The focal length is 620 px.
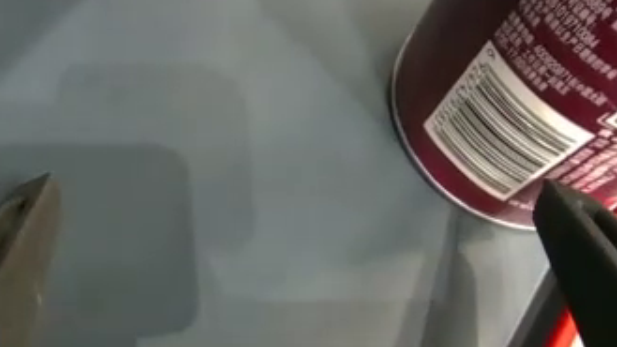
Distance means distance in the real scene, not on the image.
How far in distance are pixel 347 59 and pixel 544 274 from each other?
0.070 meters

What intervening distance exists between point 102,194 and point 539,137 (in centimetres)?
9.1

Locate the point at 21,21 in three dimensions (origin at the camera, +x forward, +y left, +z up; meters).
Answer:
(0.151, 0.071, 0.037)

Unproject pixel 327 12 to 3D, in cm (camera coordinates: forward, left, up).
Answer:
(16.4, -0.4, 4.1)

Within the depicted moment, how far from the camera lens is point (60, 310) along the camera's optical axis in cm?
12.3

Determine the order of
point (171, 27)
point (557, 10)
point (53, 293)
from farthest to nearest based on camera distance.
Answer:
1. point (171, 27)
2. point (53, 293)
3. point (557, 10)

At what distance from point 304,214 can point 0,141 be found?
0.235ft

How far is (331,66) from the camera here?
157mm

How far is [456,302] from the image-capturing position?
13.7cm

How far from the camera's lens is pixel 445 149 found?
0.457 feet

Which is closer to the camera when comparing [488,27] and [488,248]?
[488,27]

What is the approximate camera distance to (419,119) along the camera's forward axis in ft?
0.471

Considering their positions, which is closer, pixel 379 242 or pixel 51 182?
pixel 51 182

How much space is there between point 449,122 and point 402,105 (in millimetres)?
18

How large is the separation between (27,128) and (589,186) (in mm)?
122

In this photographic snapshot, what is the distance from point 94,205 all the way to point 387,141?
7.0 centimetres

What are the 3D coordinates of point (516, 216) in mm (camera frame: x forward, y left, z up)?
(146, -47, -10)

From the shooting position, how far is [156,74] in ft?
0.492

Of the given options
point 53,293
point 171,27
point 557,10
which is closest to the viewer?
point 557,10

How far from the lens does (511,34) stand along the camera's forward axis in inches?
4.44

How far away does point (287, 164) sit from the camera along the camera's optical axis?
14.5 centimetres

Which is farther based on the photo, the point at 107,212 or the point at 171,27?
the point at 171,27

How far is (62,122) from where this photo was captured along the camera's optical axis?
0.141m
